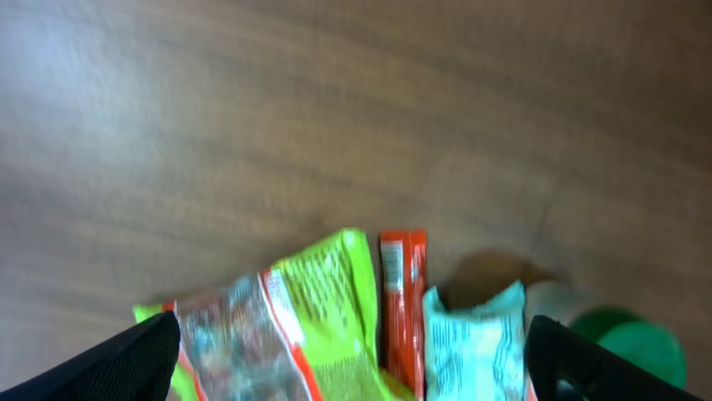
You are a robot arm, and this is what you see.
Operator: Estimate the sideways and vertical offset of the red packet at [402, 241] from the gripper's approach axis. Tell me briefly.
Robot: It's 36 millimetres right and 68 millimetres down.
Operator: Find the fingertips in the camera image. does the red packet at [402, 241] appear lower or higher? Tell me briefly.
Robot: In the camera image, the red packet at [402, 241] appears higher than the fingertips.
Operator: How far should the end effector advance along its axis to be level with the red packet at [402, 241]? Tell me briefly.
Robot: The red packet at [402, 241]: 160 millimetres.
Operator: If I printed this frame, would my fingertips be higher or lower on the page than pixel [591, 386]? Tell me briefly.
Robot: The fingertips are higher in the frame.
